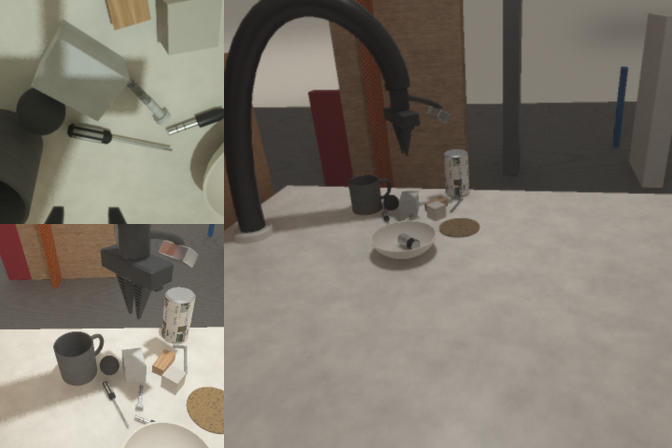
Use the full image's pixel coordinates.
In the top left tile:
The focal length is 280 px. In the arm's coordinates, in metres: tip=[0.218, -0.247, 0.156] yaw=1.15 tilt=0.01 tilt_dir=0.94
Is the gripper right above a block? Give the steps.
Block: pixel (81, 72)
Going straight down, the gripper lands at: (87, 85)
Gap right in the picture ≈ -0.004 m
Gap up in the picture ≈ 0.010 m
Picture right, in the arm's axes = (cos(yaw), sin(yaw)) = (cos(1.15), sin(1.15)) = (0.408, 0.913)
Picture up, in the arm's axes = (-sin(yaw), cos(yaw)) = (-0.913, 0.408)
Move = gap right × picture right + gap up × picture up = -0.004 × (0.408, 0.913) + 0.010 × (-0.913, 0.408) = (-0.011, 0.000) m
New position = tip + move = (0.218, -0.247) + (-0.011, 0.000) = (0.207, -0.247) m
Length of the move = √((-0.011)² + 0.000²) = 0.011 m
Lined up (within 0.02 m)? 0.011 < 0.02, so yes
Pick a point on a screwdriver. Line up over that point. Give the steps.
Screwdriver: pixel (101, 136)
Going straight down, the gripper lands at: (87, 85)
Gap right in the picture ≈ 0.014 m
Gap up in the picture ≈ -0.070 m
Picture right, in the arm's axes = (cos(yaw), sin(yaw)) = (cos(1.15), sin(1.15)) = (0.408, 0.913)
Picture up, in the arm's axes = (-sin(yaw), cos(yaw)) = (-0.913, 0.408)
Move = gap right × picture right + gap up × picture up = 0.014 × (0.408, 0.913) + (-0.070) × (-0.913, 0.408) = (0.070, -0.016) m
New position = tip + move = (0.218, -0.247) + (0.070, -0.016) = (0.288, -0.263) m
Length of the move = √(0.070² + (-0.016)²) = 0.072 m
Lined up already (within 0.02 m)? 0.072 ≥ 0.02, so no
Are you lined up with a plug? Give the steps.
Plug: pixel (200, 120)
Going straight down, the gripper lands at: (87, 85)
Gap right in the picture ≈ 0.108 m
Gap up in the picture ≈ -0.053 m
Picture right, in the arm's axes = (cos(yaw), sin(yaw)) = (cos(1.15), sin(1.15)) = (0.408, 0.913)
Picture up, in the arm's axes = (-sin(yaw), cos(yaw)) = (-0.913, 0.408)
Move = gap right × picture right + gap up × picture up = 0.108 × (0.408, 0.913) + (-0.053) × (-0.913, 0.408) = (0.092, 0.077) m
New position = tip + move = (0.218, -0.247) + (0.092, 0.077) = (0.310, -0.170) m
Length of the move = √(0.092² + 0.077²) = 0.120 m
Lined up (within 0.02 m)? 0.120 ≥ 0.02, so no
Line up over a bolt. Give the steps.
Bolt: pixel (159, 112)
Going straight down, the gripper lands at: (87, 85)
Gap right in the picture ≈ 0.067 m
Gap up in the picture ≈ -0.044 m
Picture right, in the arm's axes = (cos(yaw), sin(yaw)) = (cos(1.15), sin(1.15)) = (0.408, 0.913)
Picture up, in the arm's axes = (-sin(yaw), cos(yaw)) = (-0.913, 0.408)
Move = gap right × picture right + gap up × picture up = 0.067 × (0.408, 0.913) + (-0.044) × (-0.913, 0.408) = (0.068, 0.043) m
New position = tip + move = (0.218, -0.247) + (0.068, 0.043) = (0.286, -0.204) m
Length of the move = √(0.068² + 0.043²) = 0.080 m
Lined up already (within 0.02 m)? 0.080 ≥ 0.02, so no
